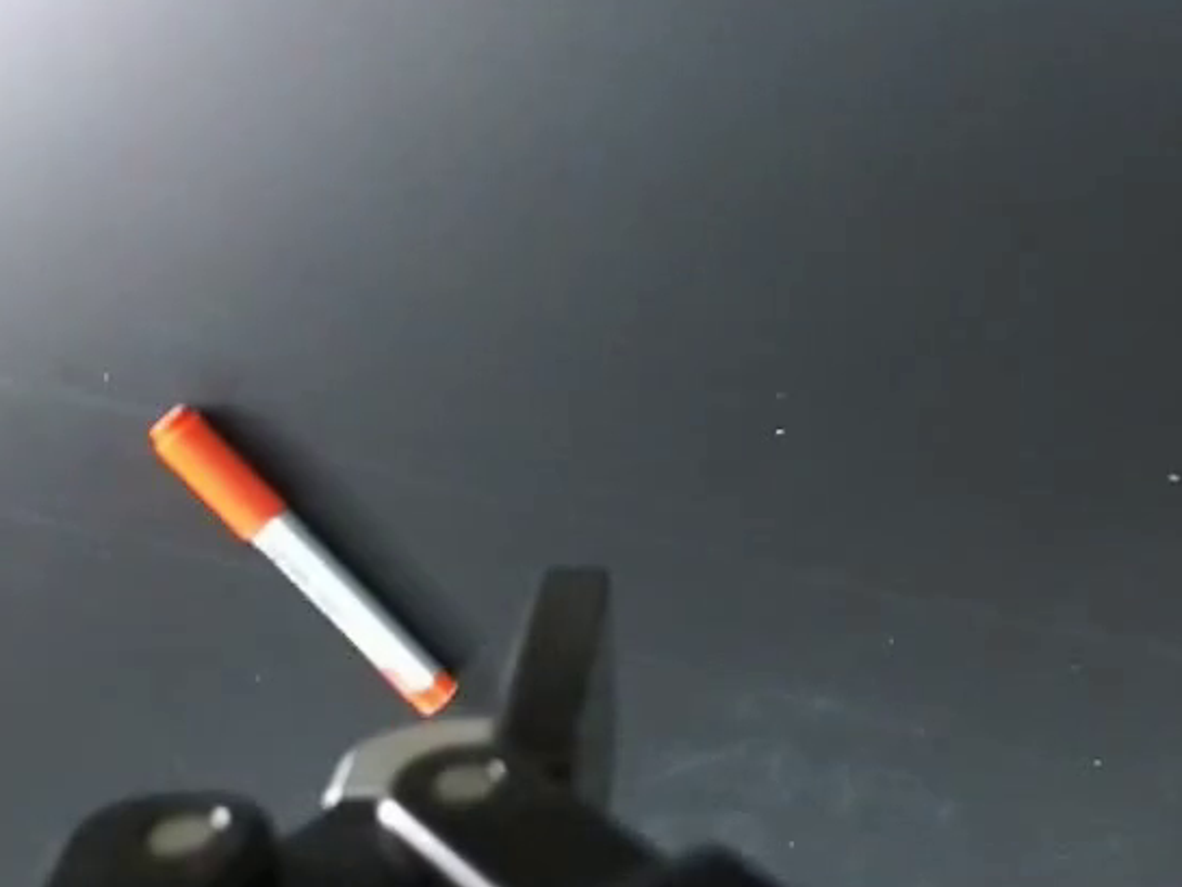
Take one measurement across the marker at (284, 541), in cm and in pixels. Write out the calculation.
Real span ≈ 14.2 cm
Edges: (161, 418), (446, 703)
Apparent span = √((446 − 161)² + (703 − 418)²) = 403 px
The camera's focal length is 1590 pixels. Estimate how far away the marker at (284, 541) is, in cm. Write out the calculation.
Depth = focal length × real span / apparent span = 1590 × 14.2 / 403 = 56.0 cm
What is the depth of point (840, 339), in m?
0.480
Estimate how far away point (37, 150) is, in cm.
50.6
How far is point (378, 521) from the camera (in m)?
0.554
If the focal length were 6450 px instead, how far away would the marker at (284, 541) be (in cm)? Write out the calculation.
Depth = focal length × real span / apparent span = 6450 × 14.2 / 403 = 227.3 cm
